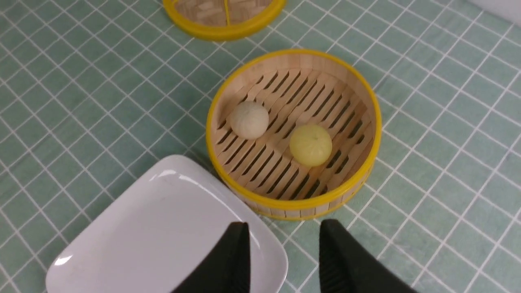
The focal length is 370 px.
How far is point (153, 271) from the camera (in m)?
0.47
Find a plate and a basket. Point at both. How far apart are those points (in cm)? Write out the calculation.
Plate: pixel (138, 250), depth ≈ 48.3 cm
Basket: pixel (310, 88), depth ≈ 54.1 cm
Gap in the image plane ≈ 32.0 cm
Depth gap = 54.1 - 48.3 = 5.8 cm
Total distance = sqrt(gap in the image plane^2 + depth gap^2) = sqrt(32.0^2 + 5.8^2) = 32.5 cm
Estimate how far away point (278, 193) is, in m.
0.47
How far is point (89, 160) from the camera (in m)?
0.55
